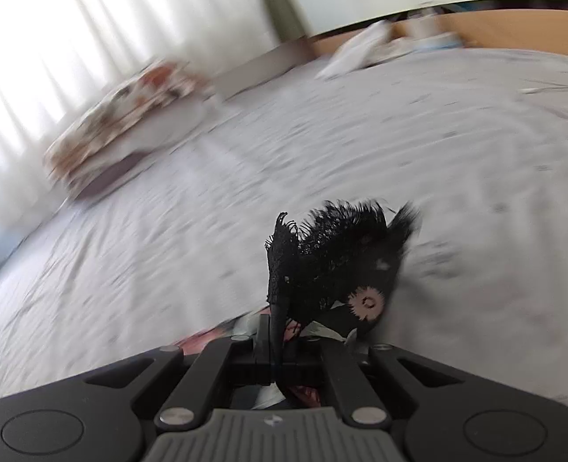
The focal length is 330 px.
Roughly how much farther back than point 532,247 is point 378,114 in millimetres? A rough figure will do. 336 mm
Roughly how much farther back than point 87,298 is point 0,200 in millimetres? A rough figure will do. 808 mm
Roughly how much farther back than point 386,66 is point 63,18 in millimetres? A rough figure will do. 311 mm
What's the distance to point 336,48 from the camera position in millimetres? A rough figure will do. 1314 mm
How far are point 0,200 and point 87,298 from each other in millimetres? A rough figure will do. 1475 mm
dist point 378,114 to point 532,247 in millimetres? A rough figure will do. 399 mm
